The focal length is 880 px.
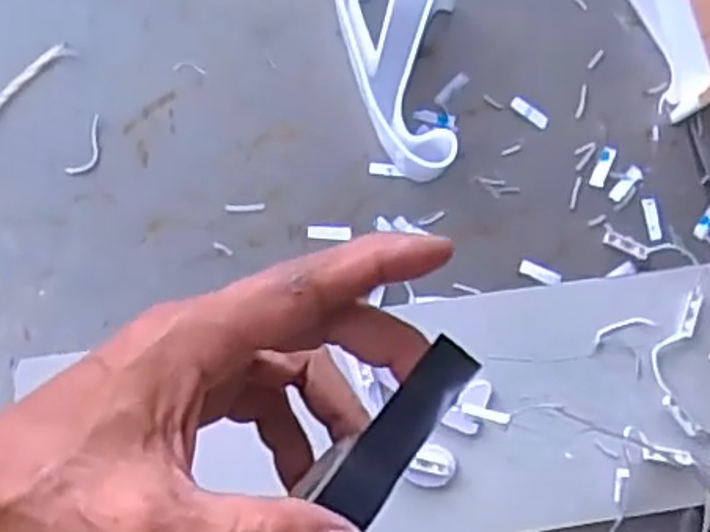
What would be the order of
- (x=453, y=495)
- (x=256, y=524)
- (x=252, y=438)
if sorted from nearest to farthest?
(x=256, y=524), (x=252, y=438), (x=453, y=495)

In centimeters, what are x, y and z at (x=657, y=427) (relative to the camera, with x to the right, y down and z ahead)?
(17.8, 9.5, 51.4)

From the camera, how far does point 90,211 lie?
518mm

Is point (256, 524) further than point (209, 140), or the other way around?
point (209, 140)

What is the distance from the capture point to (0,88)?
0.521 m

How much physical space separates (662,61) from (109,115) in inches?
13.24

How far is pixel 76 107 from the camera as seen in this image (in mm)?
521

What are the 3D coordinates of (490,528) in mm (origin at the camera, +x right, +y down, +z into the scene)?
(78, 151, 504)

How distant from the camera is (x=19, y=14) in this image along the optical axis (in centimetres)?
52.3

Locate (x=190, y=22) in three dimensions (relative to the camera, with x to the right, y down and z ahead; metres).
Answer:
(-0.098, -0.145, 0.529)

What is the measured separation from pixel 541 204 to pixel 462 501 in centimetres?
18.1

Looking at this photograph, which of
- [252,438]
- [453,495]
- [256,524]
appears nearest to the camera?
[256,524]

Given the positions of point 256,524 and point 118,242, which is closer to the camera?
point 256,524

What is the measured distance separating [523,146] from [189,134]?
0.200 m

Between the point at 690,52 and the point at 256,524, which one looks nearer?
the point at 256,524

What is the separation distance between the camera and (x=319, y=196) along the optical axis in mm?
522

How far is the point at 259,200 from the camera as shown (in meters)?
0.522

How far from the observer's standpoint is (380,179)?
52.7cm

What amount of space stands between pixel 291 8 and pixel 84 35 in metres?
0.123

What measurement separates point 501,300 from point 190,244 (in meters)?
0.186

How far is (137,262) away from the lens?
0.514 metres

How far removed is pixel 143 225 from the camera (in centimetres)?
51.8
